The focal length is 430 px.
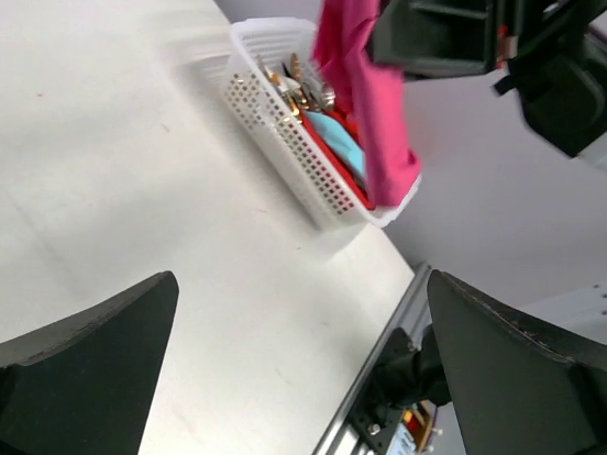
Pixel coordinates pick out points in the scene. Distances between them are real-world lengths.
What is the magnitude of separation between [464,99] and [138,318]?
703mm

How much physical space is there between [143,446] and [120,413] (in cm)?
31.3

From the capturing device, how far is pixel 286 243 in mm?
609

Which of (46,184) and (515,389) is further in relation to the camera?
(46,184)

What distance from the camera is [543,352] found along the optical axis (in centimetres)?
8.0

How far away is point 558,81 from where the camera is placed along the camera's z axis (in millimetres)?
265

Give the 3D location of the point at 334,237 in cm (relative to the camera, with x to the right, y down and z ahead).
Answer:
(5.0, 1.7, 69.3)

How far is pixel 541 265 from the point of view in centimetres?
74.8

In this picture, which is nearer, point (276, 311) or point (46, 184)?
point (46, 184)

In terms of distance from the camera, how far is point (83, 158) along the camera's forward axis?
0.46 metres

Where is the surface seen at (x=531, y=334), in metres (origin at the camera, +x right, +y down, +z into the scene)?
(0.048, 0.023, 0.090)

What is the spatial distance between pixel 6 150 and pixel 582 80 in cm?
47.6

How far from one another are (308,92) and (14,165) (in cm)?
46.6

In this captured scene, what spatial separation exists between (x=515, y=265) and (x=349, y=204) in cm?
37.2

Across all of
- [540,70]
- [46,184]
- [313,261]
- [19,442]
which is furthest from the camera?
[313,261]

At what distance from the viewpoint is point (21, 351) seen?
8.0 centimetres

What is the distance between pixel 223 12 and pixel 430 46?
2.527 ft

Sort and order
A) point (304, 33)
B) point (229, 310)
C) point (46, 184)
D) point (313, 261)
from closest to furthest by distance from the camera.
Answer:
point (46, 184)
point (229, 310)
point (313, 261)
point (304, 33)

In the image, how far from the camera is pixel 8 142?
413 millimetres

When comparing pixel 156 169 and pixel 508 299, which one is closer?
pixel 156 169

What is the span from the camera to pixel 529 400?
0.270ft

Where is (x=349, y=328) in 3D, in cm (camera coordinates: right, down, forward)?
(6.5, 14.4, 61.8)

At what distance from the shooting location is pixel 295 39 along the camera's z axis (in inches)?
29.69
